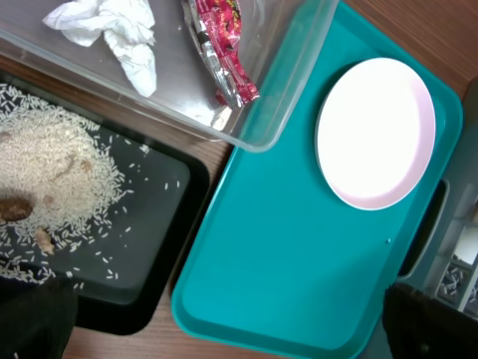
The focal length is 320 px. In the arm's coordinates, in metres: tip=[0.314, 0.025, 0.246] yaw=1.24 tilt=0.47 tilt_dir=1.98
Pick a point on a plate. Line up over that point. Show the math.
Plate: at (376, 118)
Spot straight below the gripper: (143, 179)
Offset right in the picture ≈ 0.290 m
Offset up in the picture ≈ 0.069 m
Picture right, in the arm's axes = (cos(yaw), sin(yaw)) = (cos(1.24), sin(1.24)) = (0.325, 0.946)
Picture up, in the arm's axes = (-sin(yaw), cos(yaw)) = (-0.946, 0.325)
Move = offset right · picture right + offset up · picture up = 0.290 · (0.325, 0.946) + 0.069 · (-0.946, 0.325) = (0.029, 0.297) m
Target = tip + move = (0.314, 0.025) + (0.029, 0.297) = (0.343, 0.322) m
Length of the move = √(0.029² + 0.297²) = 0.298 m
Lined up before moving (within 0.02 m)? 0.298 ≥ 0.02, so no
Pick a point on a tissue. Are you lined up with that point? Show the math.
Tissue: at (120, 19)
Spot straight below the gripper: (143, 179)
Offset right in the picture ≈ -0.019 m
Offset up in the picture ≈ 0.135 m
Picture right, in the arm's axes = (cos(yaw), sin(yaw)) = (cos(1.24), sin(1.24)) = (0.325, 0.946)
Picture up, in the arm's axes = (-sin(yaw), cos(yaw)) = (-0.946, 0.325)
Move = offset right · picture right + offset up · picture up = -0.019 · (0.325, 0.946) + 0.135 · (-0.946, 0.325) = (-0.134, 0.026) m
Target = tip + move = (0.314, 0.025) + (-0.134, 0.026) = (0.180, 0.051) m
Length of the move = √((-0.134)² + 0.026²) = 0.136 m
Lined up (within 0.02 m)? 0.136 ≥ 0.02, so no
